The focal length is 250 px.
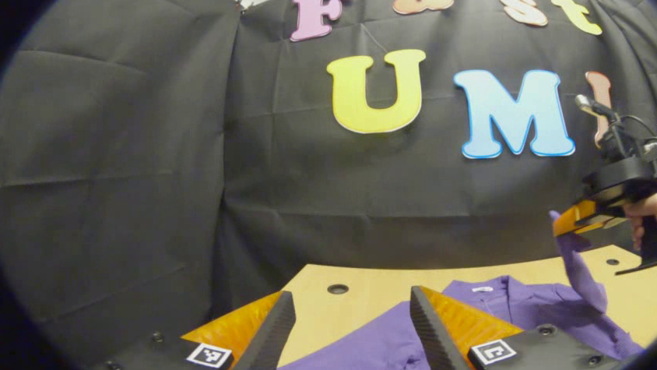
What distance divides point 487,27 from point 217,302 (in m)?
1.684

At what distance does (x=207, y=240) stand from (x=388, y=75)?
3.282 feet

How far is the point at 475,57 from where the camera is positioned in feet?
2.132

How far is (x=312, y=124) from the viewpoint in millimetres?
880

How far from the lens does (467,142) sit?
65.7cm

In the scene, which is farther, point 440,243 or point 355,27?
point 355,27

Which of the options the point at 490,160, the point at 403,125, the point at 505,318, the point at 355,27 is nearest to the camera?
the point at 505,318

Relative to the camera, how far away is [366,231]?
2.592ft

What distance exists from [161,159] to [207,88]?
42.9 cm

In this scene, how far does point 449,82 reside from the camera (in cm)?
69.2

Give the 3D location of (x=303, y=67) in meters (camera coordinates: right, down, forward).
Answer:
(-0.115, -0.552, 0.926)

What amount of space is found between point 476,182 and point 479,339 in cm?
69.1

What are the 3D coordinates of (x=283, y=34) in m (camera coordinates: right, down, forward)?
(-0.237, -0.820, 0.989)

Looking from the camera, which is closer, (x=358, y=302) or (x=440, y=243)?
(x=358, y=302)

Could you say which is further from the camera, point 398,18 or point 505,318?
point 398,18

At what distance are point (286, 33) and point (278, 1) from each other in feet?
1.114

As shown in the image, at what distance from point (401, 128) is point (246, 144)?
2.038 feet

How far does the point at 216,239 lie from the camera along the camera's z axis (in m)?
0.968

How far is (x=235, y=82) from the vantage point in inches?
40.46

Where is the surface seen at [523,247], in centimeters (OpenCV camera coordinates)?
(60.8, 23.3, 58.6)

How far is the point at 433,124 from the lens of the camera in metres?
0.708

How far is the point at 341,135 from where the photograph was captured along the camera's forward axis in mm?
834

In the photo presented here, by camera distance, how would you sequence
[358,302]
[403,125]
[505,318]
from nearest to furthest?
[505,318] → [358,302] → [403,125]
